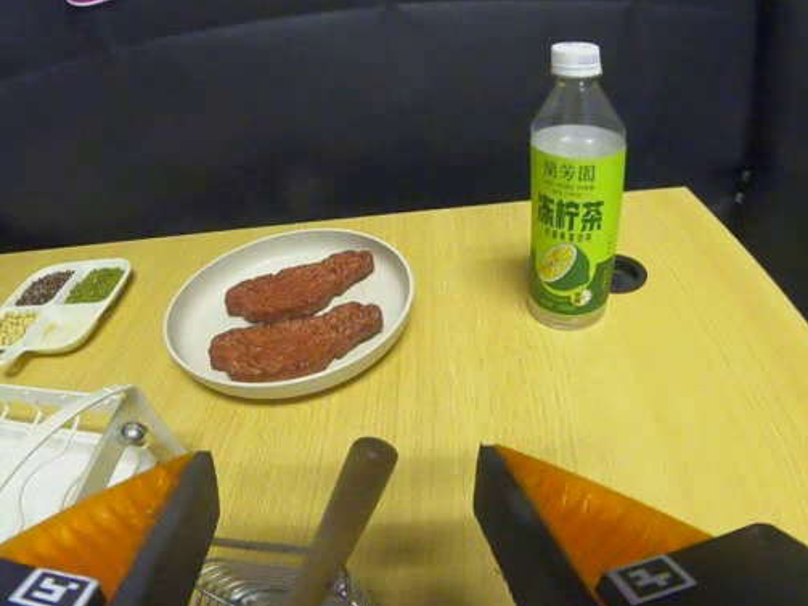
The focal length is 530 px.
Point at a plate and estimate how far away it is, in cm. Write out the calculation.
Position in the image: (191, 319)
Edge pixels: (166, 346), (412, 284)
Span in the image = sqrt((412 - 166)**2 + (346 - 284)**2) = 254 px
Real span ~ 19.5 cm
Distance from the camera = focal length * real span / span in the image = 530 * 19.5 / 254 = 40.7 cm
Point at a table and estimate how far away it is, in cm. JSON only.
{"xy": [718, 409], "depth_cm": 23.4}
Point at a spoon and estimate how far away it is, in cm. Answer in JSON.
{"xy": [309, 590], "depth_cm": 12.7}
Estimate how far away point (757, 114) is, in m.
0.57
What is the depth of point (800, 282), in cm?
55.1
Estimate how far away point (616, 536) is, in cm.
8.4
